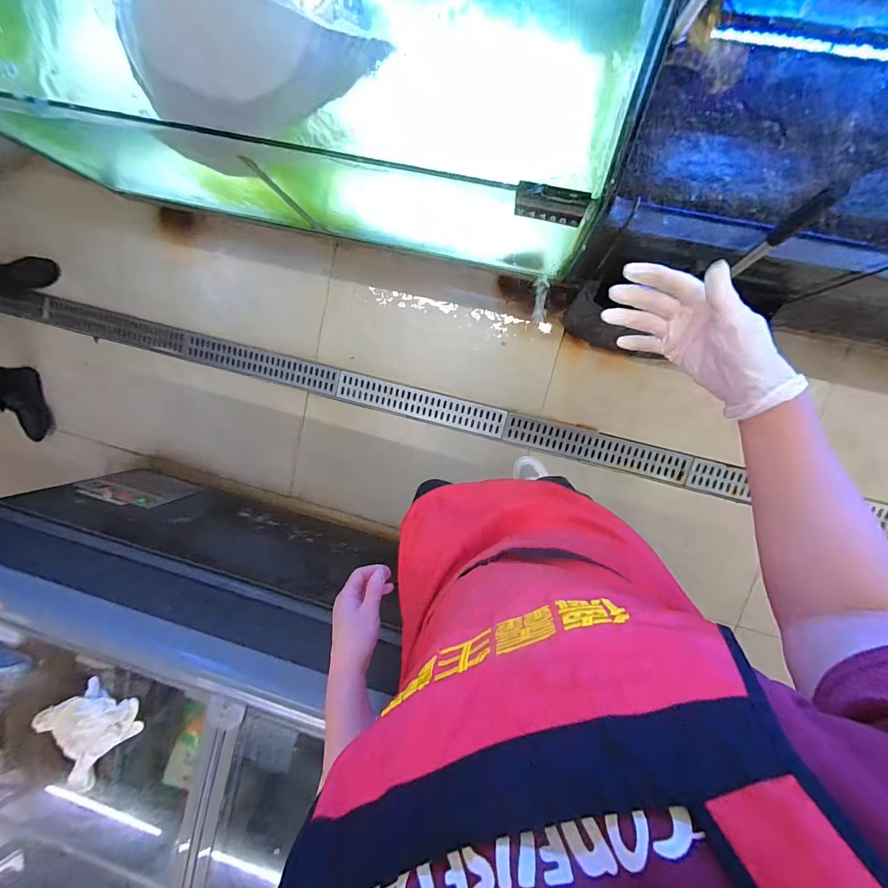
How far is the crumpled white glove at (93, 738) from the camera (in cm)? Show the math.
Opposite edges: (62, 752), (139, 700)
True span ~ 15.7 cm
Apparent span = sqrt((139 - 62)**2 + (752 - 700)**2) = 93 px
Focal length ~ 400 px
Depth = focal length * true span / apparent span = 400 * 15.7 / 93 = 67.5 cm
